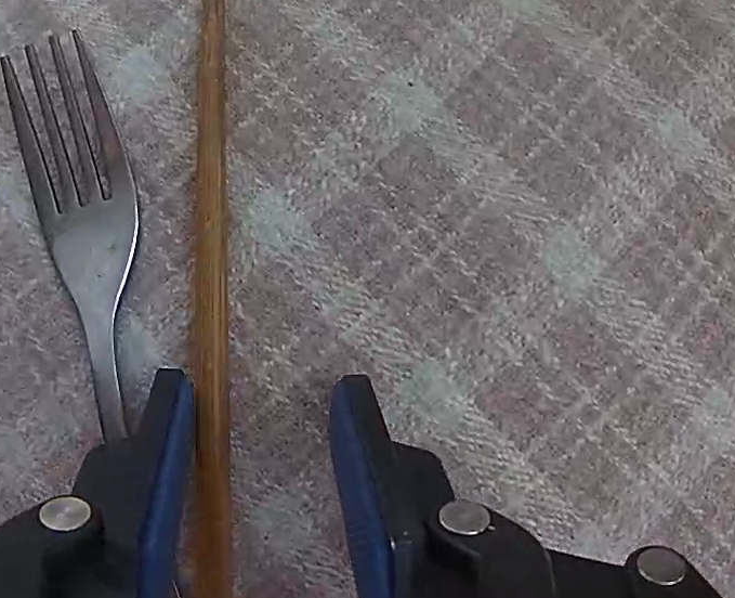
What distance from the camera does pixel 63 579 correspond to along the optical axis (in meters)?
0.070

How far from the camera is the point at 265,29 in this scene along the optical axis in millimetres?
141

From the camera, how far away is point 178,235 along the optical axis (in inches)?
5.35

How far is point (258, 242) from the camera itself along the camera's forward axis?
5.34 inches

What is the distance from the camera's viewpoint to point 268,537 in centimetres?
12.8

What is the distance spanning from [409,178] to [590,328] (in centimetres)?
4.9

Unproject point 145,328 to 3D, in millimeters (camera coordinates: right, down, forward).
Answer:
(-46, 7, 134)

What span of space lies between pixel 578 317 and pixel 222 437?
0.075 metres

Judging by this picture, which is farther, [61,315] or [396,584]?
[61,315]

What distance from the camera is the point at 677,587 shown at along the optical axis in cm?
7.4

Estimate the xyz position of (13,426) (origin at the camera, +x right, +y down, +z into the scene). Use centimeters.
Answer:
(-7.7, 3.1, 13.2)

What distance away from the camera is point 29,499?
0.129m

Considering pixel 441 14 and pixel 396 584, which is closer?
pixel 396 584

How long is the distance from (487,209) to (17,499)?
0.120 meters

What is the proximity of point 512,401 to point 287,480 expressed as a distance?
47mm

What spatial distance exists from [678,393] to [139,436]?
0.106 metres

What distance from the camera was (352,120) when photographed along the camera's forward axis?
5.43 inches

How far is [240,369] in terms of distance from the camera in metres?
0.132

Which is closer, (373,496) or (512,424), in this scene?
(373,496)

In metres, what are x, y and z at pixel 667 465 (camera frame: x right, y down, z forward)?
(0.064, 0.036, 0.128)
